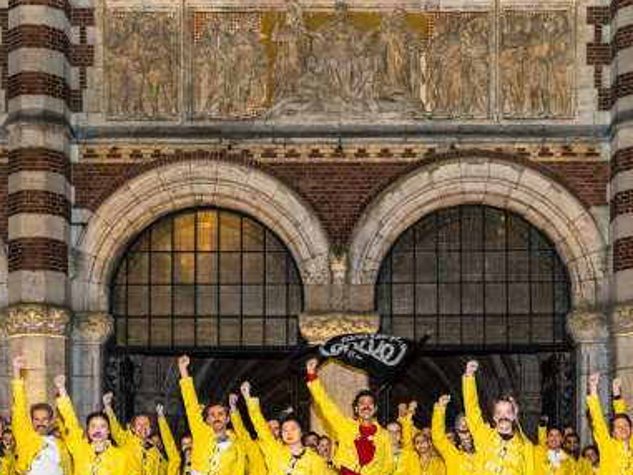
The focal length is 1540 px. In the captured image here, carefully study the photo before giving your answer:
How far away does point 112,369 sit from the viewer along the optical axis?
67.7 ft

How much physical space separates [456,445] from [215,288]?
673 cm

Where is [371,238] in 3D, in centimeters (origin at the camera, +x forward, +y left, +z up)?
(2018, -72, -1)

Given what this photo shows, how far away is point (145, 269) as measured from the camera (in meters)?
20.7

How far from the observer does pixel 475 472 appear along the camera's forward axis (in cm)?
1284

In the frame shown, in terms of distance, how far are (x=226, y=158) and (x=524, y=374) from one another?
330 inches

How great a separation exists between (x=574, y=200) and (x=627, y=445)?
6933 mm

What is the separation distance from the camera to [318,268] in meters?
20.2

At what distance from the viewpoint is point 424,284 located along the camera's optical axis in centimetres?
2052

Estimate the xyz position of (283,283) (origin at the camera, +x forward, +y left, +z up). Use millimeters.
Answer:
(20658, 445, -613)

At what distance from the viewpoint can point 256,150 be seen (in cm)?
2040

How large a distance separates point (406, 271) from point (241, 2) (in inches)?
165

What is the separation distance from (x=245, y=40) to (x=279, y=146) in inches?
58.9

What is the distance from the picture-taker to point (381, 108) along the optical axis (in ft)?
66.9

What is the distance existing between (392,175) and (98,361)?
4.56 metres

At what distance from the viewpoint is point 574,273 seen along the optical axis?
66.4 ft

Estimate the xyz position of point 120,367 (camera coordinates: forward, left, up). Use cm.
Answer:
(2071, 264, -175)

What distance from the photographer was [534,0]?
67.2 feet
